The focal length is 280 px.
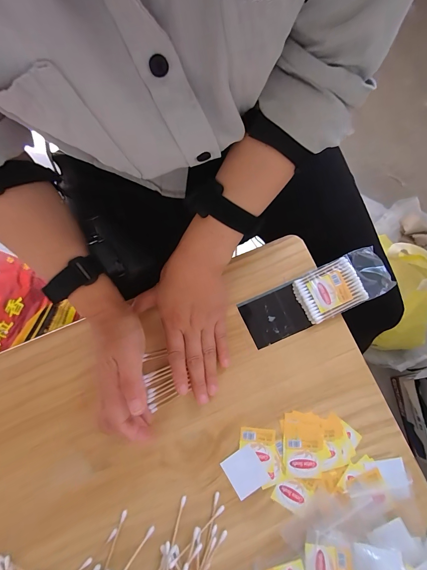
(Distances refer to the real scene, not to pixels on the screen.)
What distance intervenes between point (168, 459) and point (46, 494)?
0.13 m

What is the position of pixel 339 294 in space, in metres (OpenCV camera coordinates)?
(0.153, 0.011, 0.327)

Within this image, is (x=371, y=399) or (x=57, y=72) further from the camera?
(x=371, y=399)

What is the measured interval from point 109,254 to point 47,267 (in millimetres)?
55

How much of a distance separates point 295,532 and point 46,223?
1.298ft

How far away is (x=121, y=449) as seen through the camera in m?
0.32

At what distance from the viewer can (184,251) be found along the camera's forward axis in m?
0.30

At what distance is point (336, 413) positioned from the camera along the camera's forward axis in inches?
12.35

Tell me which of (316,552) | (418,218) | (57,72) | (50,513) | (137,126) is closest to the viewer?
(57,72)

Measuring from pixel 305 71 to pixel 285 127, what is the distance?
0.04 m

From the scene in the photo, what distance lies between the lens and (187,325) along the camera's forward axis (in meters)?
0.32

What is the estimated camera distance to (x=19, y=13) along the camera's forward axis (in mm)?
142

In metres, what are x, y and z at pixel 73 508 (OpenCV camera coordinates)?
(-0.144, 0.235, 0.311)

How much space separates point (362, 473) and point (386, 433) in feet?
0.17

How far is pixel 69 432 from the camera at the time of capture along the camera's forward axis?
330 mm

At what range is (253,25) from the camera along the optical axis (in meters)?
0.16

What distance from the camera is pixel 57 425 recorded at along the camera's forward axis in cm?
33.2

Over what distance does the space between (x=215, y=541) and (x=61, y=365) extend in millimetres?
252

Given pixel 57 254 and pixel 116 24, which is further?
pixel 57 254

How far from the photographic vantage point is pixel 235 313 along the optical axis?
346mm

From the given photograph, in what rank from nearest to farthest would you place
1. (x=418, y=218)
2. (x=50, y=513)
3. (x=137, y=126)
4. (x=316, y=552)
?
(x=137, y=126) < (x=316, y=552) < (x=50, y=513) < (x=418, y=218)

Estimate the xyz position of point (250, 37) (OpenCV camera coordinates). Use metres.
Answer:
(0.023, -0.143, 0.163)

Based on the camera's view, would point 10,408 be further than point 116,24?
Yes
